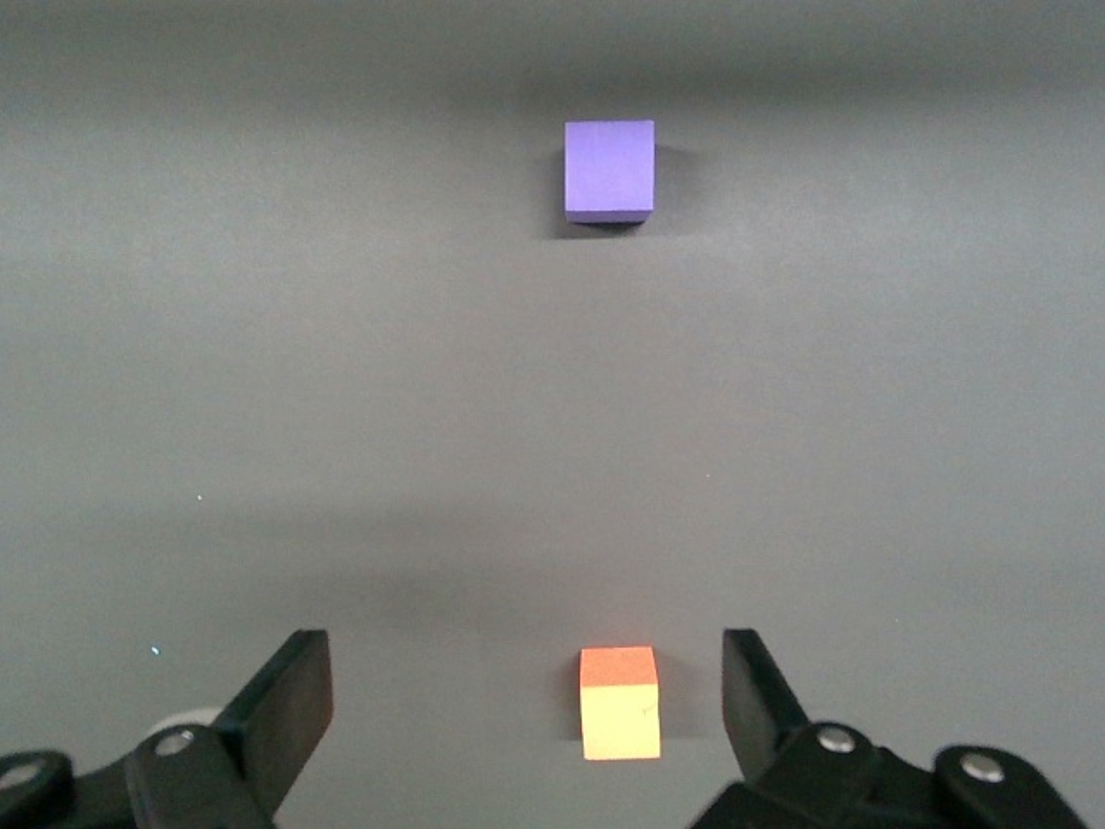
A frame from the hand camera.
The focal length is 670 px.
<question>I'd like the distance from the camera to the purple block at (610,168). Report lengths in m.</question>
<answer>roughly 0.458 metres</answer>
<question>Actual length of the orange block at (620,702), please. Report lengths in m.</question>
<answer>roughly 0.086 metres</answer>
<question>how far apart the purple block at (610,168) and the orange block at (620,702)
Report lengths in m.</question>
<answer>roughly 0.393 metres</answer>
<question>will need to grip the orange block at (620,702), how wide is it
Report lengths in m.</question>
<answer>roughly 0.061 metres</answer>
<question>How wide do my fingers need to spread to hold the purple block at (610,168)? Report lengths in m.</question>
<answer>roughly 0.063 metres</answer>
